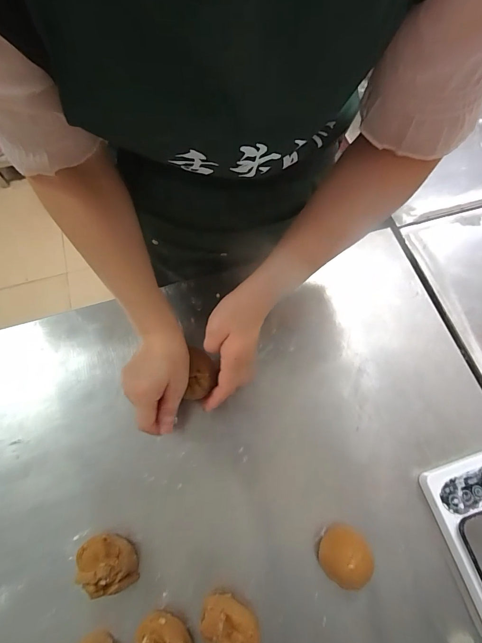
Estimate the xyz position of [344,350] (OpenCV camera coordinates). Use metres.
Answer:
(0.138, 0.039, 0.440)

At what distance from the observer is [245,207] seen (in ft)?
1.336

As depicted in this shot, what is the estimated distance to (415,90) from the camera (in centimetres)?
23.7

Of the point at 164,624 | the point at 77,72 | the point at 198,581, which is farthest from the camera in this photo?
the point at 198,581

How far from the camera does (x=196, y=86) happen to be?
0.207m

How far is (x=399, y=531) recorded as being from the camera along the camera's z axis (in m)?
0.367

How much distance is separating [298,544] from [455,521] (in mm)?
167

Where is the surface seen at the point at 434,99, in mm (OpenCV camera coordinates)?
(140, -161, 237)

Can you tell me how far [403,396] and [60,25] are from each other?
47.3 centimetres

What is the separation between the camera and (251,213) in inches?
16.29

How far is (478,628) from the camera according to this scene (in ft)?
1.114

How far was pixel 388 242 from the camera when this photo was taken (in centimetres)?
50.7

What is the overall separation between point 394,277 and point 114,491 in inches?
18.48

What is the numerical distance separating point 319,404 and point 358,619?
21.8cm

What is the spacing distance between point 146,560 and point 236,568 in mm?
98

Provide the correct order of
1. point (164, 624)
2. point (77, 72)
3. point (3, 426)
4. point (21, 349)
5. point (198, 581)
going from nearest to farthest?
point (77, 72) → point (164, 624) → point (198, 581) → point (3, 426) → point (21, 349)

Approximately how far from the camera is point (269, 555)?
14.08 inches

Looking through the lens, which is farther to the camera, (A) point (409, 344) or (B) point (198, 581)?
(A) point (409, 344)

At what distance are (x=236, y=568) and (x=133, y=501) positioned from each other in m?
0.135

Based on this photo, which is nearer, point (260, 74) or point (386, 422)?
point (260, 74)

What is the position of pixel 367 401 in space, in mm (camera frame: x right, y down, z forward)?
(163, 103, 420)

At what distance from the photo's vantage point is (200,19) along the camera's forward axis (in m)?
0.176

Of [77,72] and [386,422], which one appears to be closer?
[77,72]
